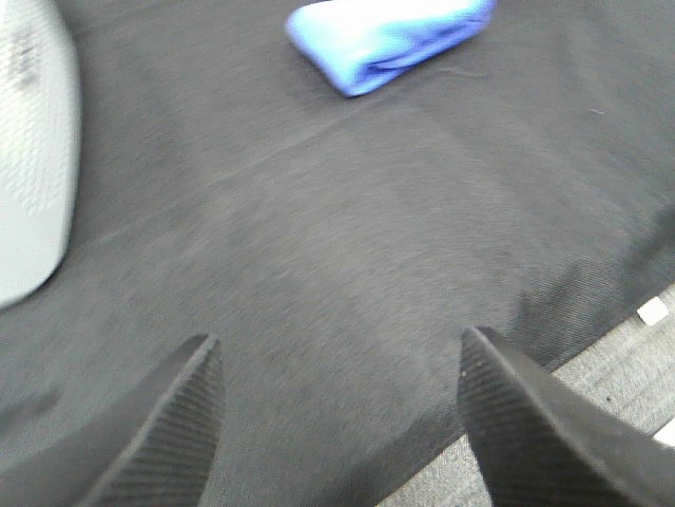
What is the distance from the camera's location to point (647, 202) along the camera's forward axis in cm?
43.2

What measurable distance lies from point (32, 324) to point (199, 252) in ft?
0.439

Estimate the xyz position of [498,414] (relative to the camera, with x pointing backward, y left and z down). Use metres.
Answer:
(-0.097, -0.030, 0.034)

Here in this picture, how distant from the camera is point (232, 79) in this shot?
540mm

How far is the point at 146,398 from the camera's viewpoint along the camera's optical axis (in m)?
0.088

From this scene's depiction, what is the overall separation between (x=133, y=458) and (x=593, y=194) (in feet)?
1.456

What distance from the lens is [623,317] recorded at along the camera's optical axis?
384mm

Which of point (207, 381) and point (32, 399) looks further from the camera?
point (32, 399)

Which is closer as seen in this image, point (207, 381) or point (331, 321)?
point (207, 381)

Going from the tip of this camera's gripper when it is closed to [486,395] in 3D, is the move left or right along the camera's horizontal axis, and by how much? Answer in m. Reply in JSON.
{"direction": "right", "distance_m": 0.030}

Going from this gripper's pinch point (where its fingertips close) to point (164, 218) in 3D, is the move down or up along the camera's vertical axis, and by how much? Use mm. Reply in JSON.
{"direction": "up", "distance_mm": 42}

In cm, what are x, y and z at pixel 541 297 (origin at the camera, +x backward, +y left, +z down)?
(-39.1, -15.4, 5.0)

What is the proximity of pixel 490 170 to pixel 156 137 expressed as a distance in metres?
0.312

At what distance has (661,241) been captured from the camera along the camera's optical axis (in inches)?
16.23

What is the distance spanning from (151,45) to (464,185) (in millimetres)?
375

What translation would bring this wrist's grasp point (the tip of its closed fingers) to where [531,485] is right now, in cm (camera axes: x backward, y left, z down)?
(3.7, -3.1, 0.9)

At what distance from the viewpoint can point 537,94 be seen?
504mm

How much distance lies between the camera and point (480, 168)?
0.459m

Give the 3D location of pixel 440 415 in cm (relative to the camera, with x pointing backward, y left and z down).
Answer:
(-34.9, -7.0, 12.3)

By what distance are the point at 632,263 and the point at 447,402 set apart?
0.184m

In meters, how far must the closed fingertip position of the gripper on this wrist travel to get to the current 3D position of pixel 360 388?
0.253

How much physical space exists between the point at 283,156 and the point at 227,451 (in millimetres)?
253

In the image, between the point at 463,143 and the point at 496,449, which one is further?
the point at 463,143

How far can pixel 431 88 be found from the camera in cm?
51.7

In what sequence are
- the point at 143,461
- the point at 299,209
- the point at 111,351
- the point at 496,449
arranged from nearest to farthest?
the point at 143,461, the point at 496,449, the point at 111,351, the point at 299,209

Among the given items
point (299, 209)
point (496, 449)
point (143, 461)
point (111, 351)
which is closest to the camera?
point (143, 461)

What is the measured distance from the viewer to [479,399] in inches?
4.19
